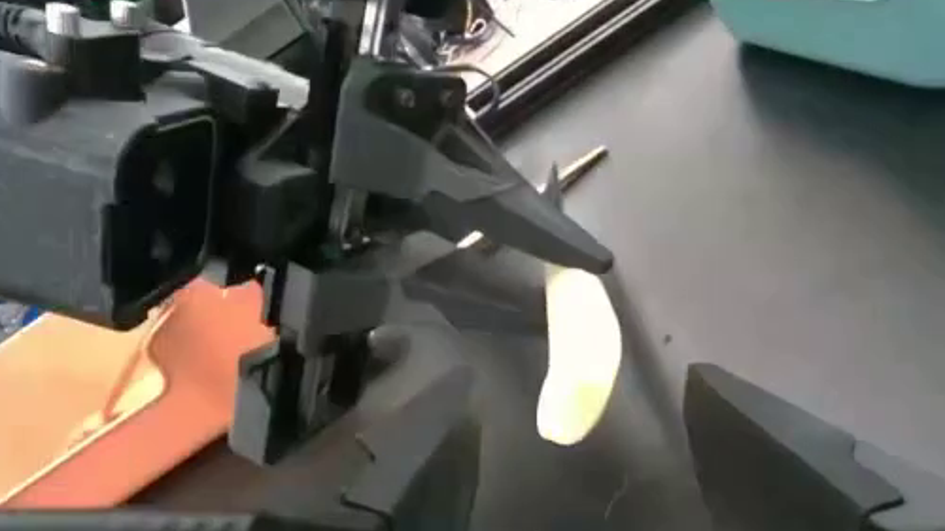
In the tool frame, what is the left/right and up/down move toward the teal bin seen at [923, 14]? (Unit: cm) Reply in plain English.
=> Aligning the claw with the teal bin seen at [923, 14] in the gripper frame takes 14.1 cm right and 7.1 cm up.
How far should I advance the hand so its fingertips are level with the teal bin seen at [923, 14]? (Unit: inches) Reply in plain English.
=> Counting only the direction the gripper points, the teal bin seen at [923, 14] is ahead of the jaw tips by 6.3 in.
